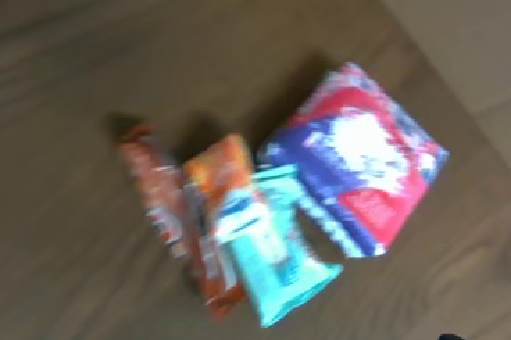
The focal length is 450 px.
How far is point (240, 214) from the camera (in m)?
0.344
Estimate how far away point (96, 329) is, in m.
0.371
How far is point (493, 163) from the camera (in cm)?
48.2
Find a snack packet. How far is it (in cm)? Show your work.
Position in the image: (170, 194)
Opposite edges: (129, 132), (234, 304)
Apparent span = sqrt((234 - 129)^2 + (304 - 132)^2) = 202 px
True span ≈ 16.9 cm
Distance from the camera = focal length * true span / apparent span = 450 * 16.9 / 202 = 37.6 cm
